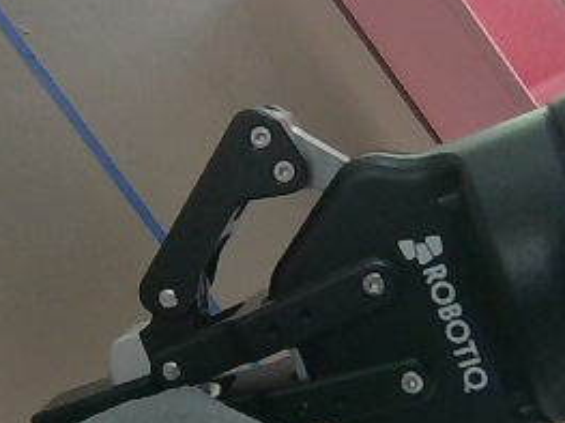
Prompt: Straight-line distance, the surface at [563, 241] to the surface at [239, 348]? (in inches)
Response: 3.1 in

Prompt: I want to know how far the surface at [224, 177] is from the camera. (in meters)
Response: 0.247 m

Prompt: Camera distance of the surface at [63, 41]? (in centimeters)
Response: 64.6 cm

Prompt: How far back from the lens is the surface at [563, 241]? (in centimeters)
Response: 21.1 cm

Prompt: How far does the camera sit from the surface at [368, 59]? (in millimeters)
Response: 928 mm

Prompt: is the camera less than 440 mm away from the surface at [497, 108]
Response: No

